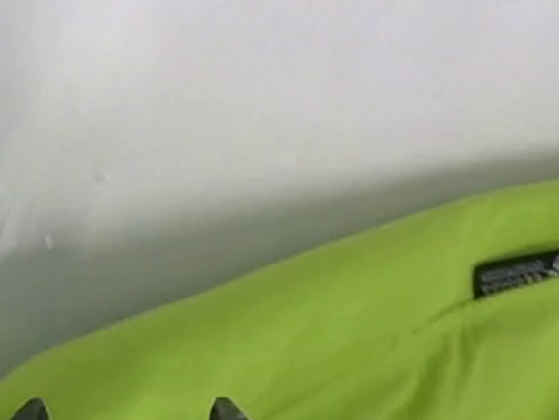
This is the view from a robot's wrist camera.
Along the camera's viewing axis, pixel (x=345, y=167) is 25 cm out.
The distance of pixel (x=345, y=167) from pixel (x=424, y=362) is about 7 cm.
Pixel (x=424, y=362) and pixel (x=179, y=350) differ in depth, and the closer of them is pixel (x=179, y=350).
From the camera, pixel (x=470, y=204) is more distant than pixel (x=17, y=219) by 8 cm.
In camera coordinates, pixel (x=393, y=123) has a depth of 26 cm.
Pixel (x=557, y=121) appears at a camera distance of 30 cm.
